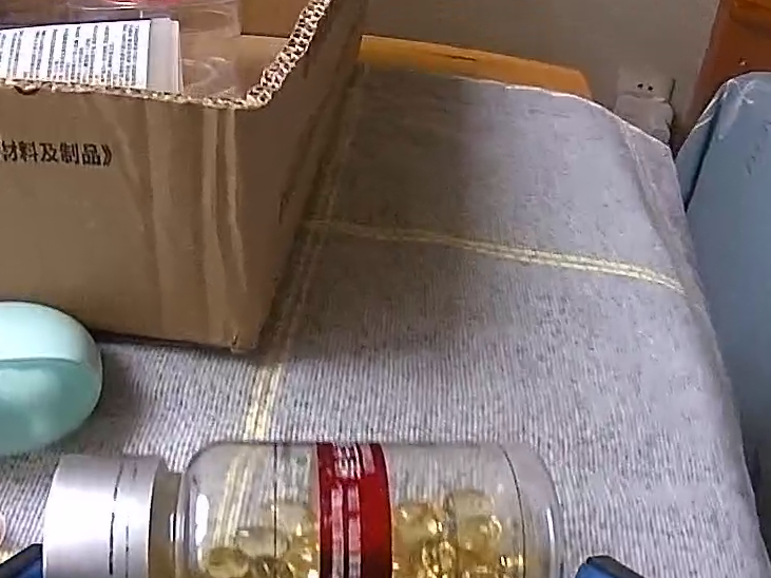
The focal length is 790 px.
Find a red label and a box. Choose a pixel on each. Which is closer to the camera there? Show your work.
Red label: at (352, 482), depth ~ 12.6 cm
Box: at (148, 215), depth ~ 18.6 cm
Comparison: 12.6 < 18.6
Closer to the camera: red label
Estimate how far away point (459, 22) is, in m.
1.051
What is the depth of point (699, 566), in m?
0.177
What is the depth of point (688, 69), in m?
1.025
